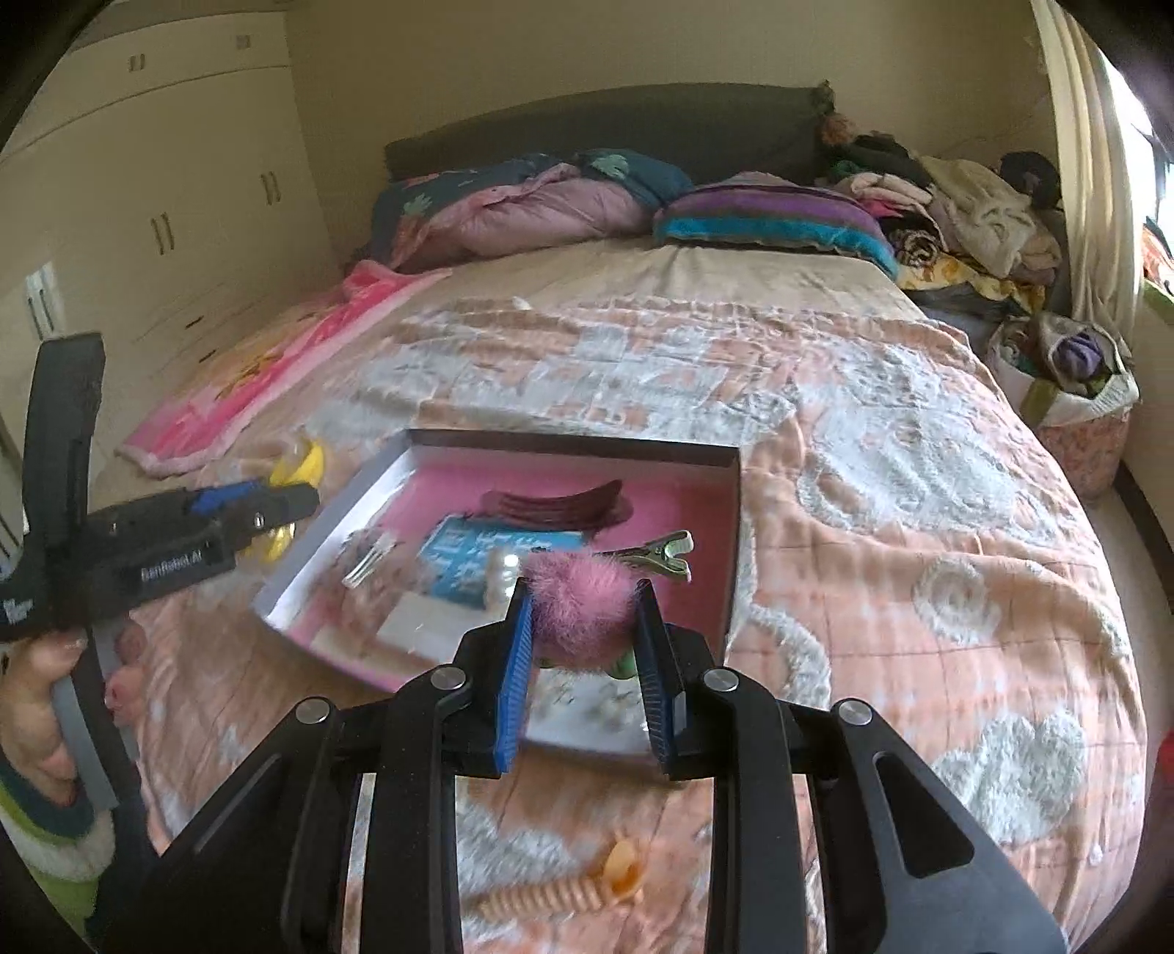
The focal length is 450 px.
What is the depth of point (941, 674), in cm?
18.1
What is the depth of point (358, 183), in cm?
201.4
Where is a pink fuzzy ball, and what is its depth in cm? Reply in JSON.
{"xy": [585, 594], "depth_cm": 11.8}
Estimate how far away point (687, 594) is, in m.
0.264
